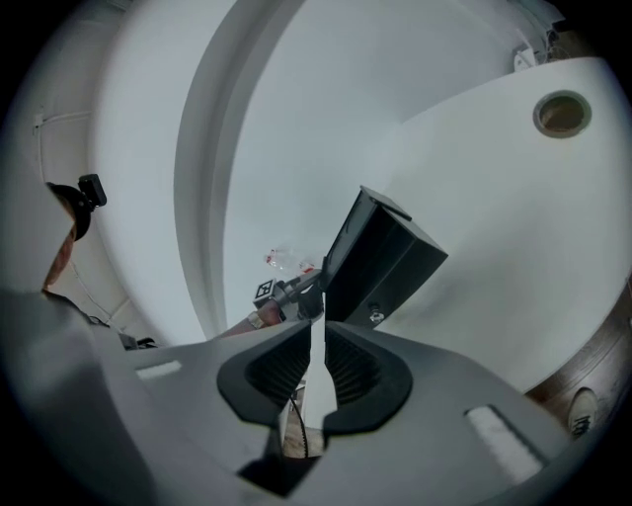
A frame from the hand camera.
**Question:** What's the camera depth reading for the spot at pixel column 428, row 200?
(A) 0.397 metres
(B) 0.209 metres
**Answer:** B

**Question:** Say the depth of the spot at pixel column 230, row 169.
(A) 0.846 metres
(B) 0.513 metres
**Answer:** B

**Question:** From this vantage point, how far off is the spot at pixel column 451, row 247?
(A) 0.070 metres
(B) 0.145 metres
(C) 0.034 metres
(D) 0.300 metres
**Answer:** B

**Question:** How distant is the spot at pixel column 328, row 245 from the spot at pixel column 428, row 200?
(A) 0.973 metres
(B) 0.324 metres
(C) 0.674 metres
(D) 0.467 metres
**Answer:** D

**Question:** Which one's nearer, the spot at pixel column 259, row 200 or the spot at pixel column 402, row 139?
(A) the spot at pixel column 402, row 139
(B) the spot at pixel column 259, row 200
**Answer:** A

**Question:** What's the distance from my viewpoint to the spot at pixel column 250, row 278?
(A) 0.788 metres
(B) 0.543 metres
**Answer:** A

